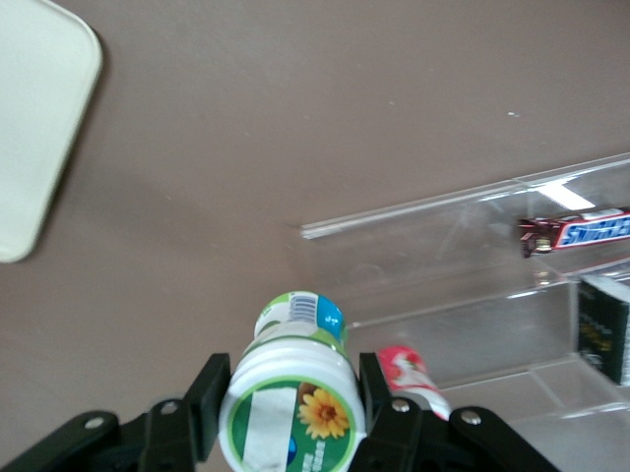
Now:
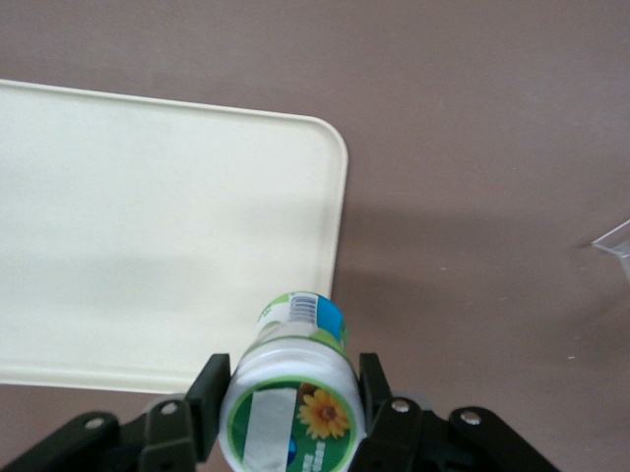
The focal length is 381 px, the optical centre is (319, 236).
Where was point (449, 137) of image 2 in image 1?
[198, 85]
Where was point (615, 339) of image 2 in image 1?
hidden
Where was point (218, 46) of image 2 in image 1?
out of view
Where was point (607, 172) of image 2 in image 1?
[325, 169]
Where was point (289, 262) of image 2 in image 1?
[35, 138]
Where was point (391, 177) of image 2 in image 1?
[141, 100]
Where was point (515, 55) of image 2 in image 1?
[268, 39]
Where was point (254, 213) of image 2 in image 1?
[14, 82]
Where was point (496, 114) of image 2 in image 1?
[242, 82]
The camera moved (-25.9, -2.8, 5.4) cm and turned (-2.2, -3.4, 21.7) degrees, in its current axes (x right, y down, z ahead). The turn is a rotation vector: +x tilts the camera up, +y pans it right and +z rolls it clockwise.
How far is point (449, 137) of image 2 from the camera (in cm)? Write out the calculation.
Match in image 1: (198, 85)
Lens distortion: small
Corrected for the turn = (198, 85) rotated by (2.2, 3.4, -21.7) degrees = (171, 123)
Shift in x = 171 − 449 = -278 px
Pixels from centre = 171 − 319 = -148 px
Depth = (focal length × move right − pixels from centre × move ahead) / shift = (381 × (-25.9) − (-148) × 5.4) / (-278) = (-9867.9 − (-799.2)) / (-278) = -9068.7 / (-278) = 32.6 cm
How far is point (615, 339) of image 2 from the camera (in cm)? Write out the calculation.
Match in image 1: hidden, so can't triangulate
Estimated depth ≈ 38.4 cm
